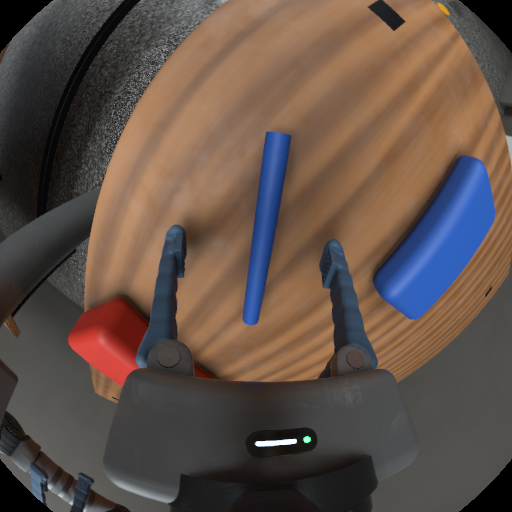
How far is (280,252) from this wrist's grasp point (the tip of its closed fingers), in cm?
3.2

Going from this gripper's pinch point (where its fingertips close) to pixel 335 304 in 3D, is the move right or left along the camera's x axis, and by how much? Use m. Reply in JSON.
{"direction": "right", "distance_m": 0.053}

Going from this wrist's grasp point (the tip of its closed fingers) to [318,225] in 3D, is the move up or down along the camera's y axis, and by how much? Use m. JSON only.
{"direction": "up", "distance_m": 0.021}

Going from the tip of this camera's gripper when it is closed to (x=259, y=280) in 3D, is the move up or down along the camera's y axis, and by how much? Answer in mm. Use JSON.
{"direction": "down", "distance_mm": 32}

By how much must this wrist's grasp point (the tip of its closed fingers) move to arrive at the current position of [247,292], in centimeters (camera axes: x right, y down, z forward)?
(-0.9, 4.7, 2.5)

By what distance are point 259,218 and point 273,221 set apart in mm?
12

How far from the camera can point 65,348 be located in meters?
1.05

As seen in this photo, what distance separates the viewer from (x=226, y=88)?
0.12m

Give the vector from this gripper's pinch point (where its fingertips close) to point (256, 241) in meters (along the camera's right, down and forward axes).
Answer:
(0.000, -0.004, -0.007)

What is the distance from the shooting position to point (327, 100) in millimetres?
121

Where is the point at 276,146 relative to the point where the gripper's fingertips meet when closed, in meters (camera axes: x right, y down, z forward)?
(0.015, -0.071, -0.049)

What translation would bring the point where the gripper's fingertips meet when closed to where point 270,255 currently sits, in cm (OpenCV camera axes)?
(1.3, 0.8, 0.3)

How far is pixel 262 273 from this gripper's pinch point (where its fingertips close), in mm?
27

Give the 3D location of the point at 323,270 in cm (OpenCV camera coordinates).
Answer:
(6.0, 1.3, 16.7)

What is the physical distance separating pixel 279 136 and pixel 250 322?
0.19 m

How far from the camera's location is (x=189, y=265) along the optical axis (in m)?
0.20

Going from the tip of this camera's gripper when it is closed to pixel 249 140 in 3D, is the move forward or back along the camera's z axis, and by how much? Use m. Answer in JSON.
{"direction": "back", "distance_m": 0.035}

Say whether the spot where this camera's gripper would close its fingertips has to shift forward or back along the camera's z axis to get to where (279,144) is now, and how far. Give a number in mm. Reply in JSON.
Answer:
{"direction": "back", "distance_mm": 50}

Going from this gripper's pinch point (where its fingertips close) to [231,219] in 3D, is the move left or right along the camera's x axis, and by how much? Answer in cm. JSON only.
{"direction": "left", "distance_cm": 2.2}
